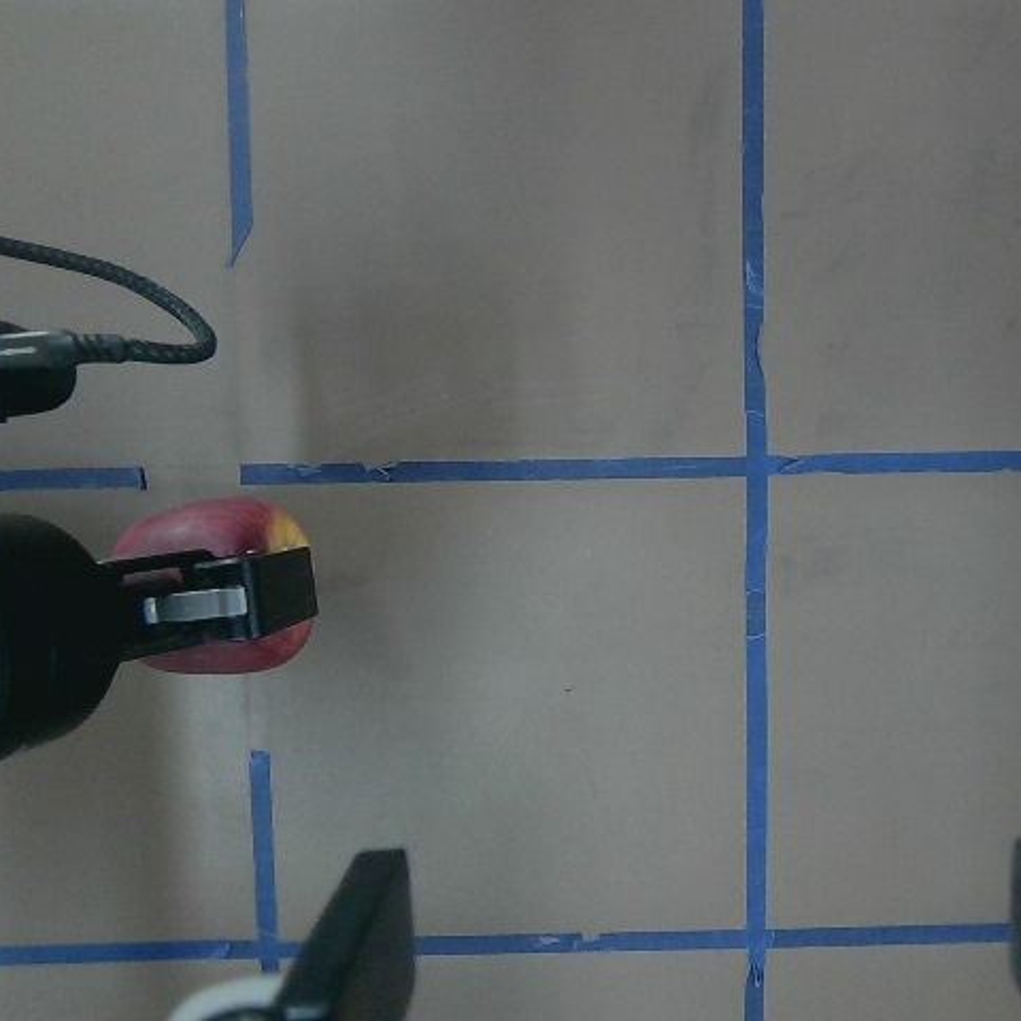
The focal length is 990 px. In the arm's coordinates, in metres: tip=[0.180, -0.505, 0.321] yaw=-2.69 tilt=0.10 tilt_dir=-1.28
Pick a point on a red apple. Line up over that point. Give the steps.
Red apple: at (232, 526)
Going straight down, the gripper lands at: (648, 621)
Offset right in the image ~ -0.171 m
Offset up in the image ~ 0.052 m
Image right, in the arm's axes = (cos(yaw), sin(yaw)) = (cos(-2.69), sin(-2.69)) = (-0.900, -0.436)
Image up, in the arm's axes = (-sin(yaw), cos(yaw)) = (0.436, -0.900)
Move = offset right * image right + offset up * image up = -0.171 * (-0.900, -0.436) + 0.052 * (0.436, -0.900) = (0.177, 0.028) m
Target = tip + move = (0.180, -0.505) + (0.177, 0.028) = (0.357, -0.477) m
Length of the move = sqrt(0.177**2 + 0.028**2) = 0.179 m
Lined up before moving (within 0.02 m)? 0.179 >= 0.02, so no
